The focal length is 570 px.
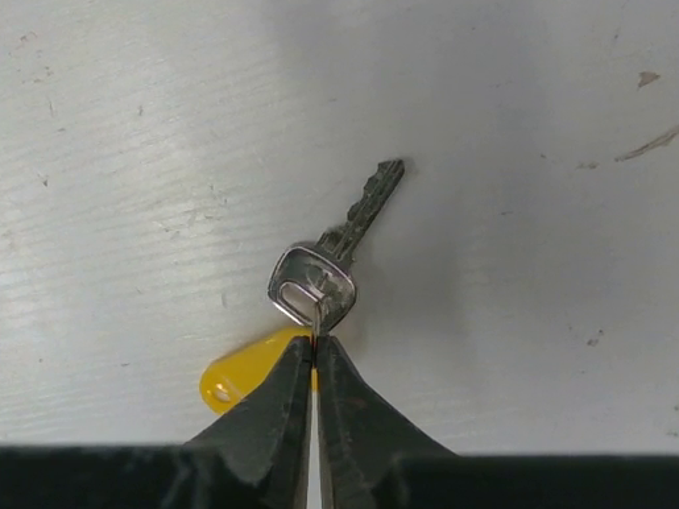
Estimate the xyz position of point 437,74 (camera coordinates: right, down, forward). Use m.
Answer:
(0.024, -0.045, 0.146)

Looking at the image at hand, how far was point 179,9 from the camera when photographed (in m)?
0.144

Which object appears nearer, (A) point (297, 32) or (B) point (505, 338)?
(A) point (297, 32)

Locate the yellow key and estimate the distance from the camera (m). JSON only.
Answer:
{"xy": [336, 252], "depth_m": 0.158}

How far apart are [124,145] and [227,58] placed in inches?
1.47

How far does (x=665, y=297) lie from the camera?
0.527 feet

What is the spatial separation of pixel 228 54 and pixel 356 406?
9.8 centimetres

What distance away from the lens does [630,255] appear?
157 mm

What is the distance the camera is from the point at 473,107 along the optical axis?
5.82 inches

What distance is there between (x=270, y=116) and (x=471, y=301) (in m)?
0.076

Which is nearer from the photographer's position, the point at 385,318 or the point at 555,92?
the point at 555,92

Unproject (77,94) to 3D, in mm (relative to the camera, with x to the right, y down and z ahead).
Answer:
(-70, -43, 152)

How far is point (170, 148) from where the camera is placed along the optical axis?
0.508 feet

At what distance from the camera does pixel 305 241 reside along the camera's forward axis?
0.525 feet

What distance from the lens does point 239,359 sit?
0.168 meters

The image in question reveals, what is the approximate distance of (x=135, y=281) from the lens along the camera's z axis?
167 mm

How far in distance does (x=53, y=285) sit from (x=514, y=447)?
0.498 ft

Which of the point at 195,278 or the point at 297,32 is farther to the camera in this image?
the point at 195,278
